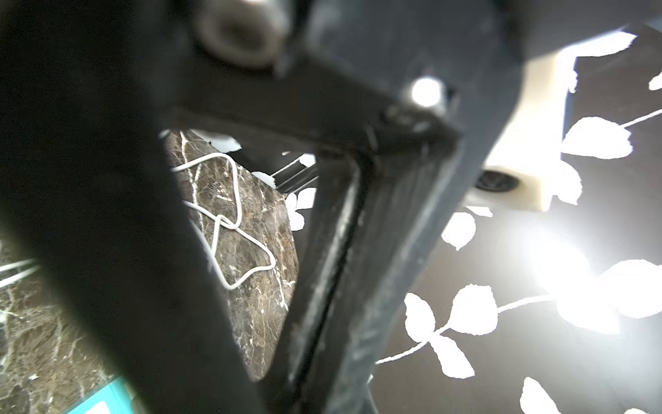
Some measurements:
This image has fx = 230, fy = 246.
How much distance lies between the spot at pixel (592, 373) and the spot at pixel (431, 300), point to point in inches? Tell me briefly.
About 9.9 in, straight-line.
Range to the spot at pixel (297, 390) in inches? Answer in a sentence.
It's about 1.9 in away.
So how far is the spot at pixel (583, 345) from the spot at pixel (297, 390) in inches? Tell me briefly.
Around 23.0 in.
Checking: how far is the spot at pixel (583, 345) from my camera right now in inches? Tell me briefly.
Around 15.4 in.
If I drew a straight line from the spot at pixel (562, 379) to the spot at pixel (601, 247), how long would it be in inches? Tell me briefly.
About 9.0 in.
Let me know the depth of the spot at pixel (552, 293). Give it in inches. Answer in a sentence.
Its depth is about 16.8 in.
